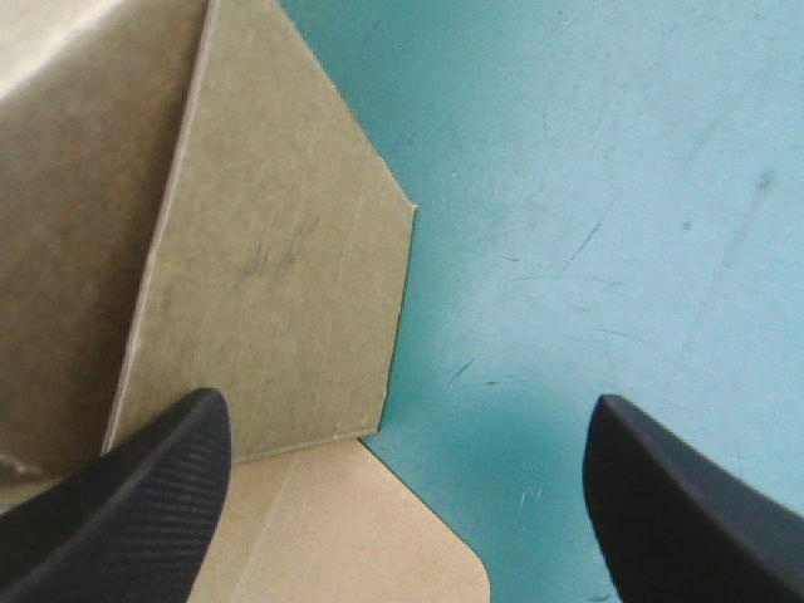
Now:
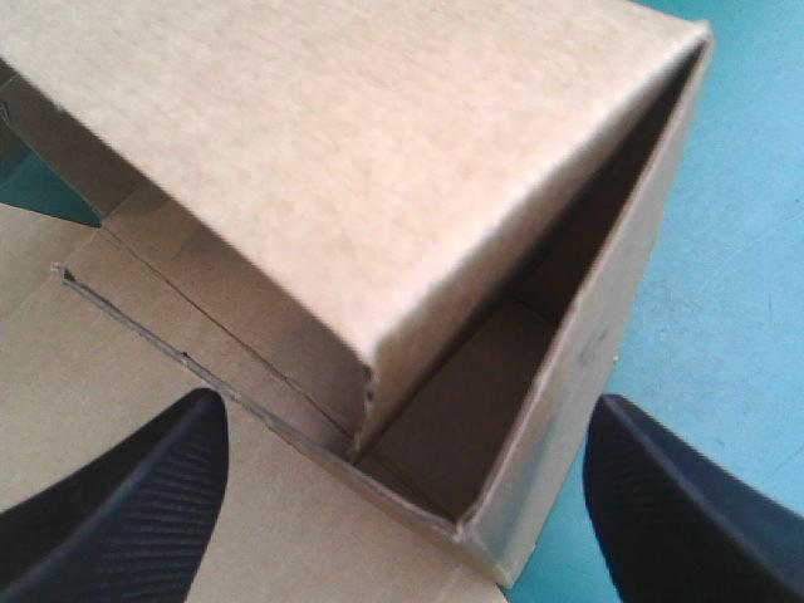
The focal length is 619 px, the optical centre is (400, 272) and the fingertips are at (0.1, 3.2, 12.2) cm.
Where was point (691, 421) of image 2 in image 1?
[489, 247]
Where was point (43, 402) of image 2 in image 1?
out of view
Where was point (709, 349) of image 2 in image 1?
[496, 178]
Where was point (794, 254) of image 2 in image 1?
[561, 67]
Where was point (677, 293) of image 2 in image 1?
[463, 132]
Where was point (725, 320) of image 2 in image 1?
[508, 148]
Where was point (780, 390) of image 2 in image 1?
[560, 199]
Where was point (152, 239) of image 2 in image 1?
out of view
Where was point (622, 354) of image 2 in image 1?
[421, 203]
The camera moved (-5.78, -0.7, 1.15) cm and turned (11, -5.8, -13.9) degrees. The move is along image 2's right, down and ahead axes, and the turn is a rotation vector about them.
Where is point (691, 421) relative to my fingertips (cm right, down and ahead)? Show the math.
Same point in image 1: (489, 247)
Lens distortion: small
With the camera's turn undone = (489, 247) rotated by (-11, 5.8, 13.9) degrees = (544, 397)
Disparity in x = 544 - 691 = -147 px
Pixels from centre = 544 - 400 = 144 px
Depth = (focal length · move right - pixels from centre · move ahead) / disparity = (619 · (-5.78) - 144 · 1.15) / (-147) = (-3577.82 - 165.6) / (-147) = -3743.42 / (-147) = 25.5 cm
Right of the camera = (x - centre x) · depth / focal length = (691 - 400) · 25.5 / 619 = 12.0 cm
Down from the camera = (y - centre y) · depth / focal length = (421 - 272) · 25.5 / 619 = 6.1 cm
From the fingertips = (right, down, depth) - fingertips = (12.0, 6.1, 25.5) - (0.1, 3.2, 12.2) = (11.9, 2.9, 13.3) cm
Between the fingers? no
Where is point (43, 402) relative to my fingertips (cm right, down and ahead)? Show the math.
Same point in image 1: out of view, so can't triangulate
Depth by eye ≈ 31.8 cm
Right of the camera ≈ -18.1 cm
Down from the camera ≈ 6.6 cm
From the fingertips = (right, down, depth) - fingertips = (-18.1, 6.6, 31.8) - (0.1, 3.2, 12.2) = (-18.2, 3.4, 19.6) cm
Between the fingers? no
